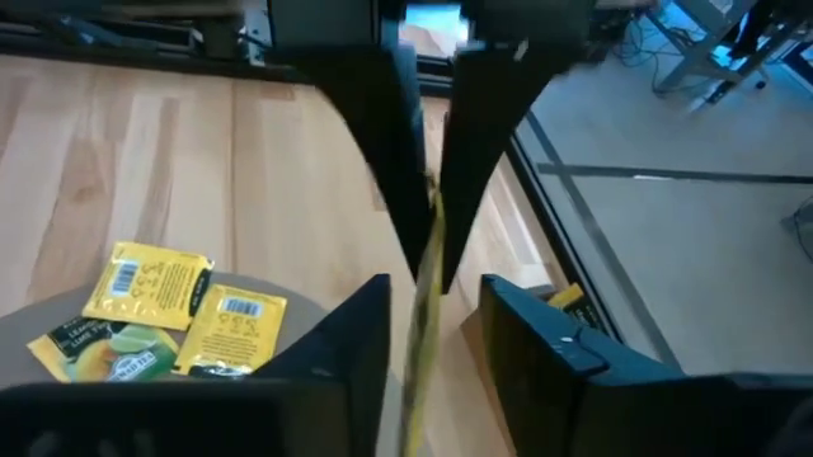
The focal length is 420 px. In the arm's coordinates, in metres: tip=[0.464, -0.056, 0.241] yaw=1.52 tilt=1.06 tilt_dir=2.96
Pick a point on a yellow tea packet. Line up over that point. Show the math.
Yellow tea packet: at (230, 343)
Going straight down, the gripper lands at: (442, 298)
Gap right in the picture ~ -0.090 m
Gap up in the picture ~ 0.076 m, ignoring height (the point only appears below the landing spot because of the viewpoint)
Picture right, in the arm's axes = (cos(yaw), sin(yaw)) = (cos(1.52), sin(1.52)) = (0.051, 0.999)
Picture up, in the arm's axes = (-sin(yaw), cos(yaw)) = (-0.999, 0.051)
Move = gap right * picture right + gap up * picture up = -0.090 * (0.051, 0.999) + 0.076 * (-0.999, 0.051) = (-0.081, -0.086) m
Target = tip + move = (0.464, -0.056) + (-0.081, -0.086) = (0.383, -0.142) m
Distance to move = sqrt((-0.081)**2 + (-0.086)**2) = 0.118 m
Lined up to begin with (within 0.02 m)? 0.118 >= 0.02, so no
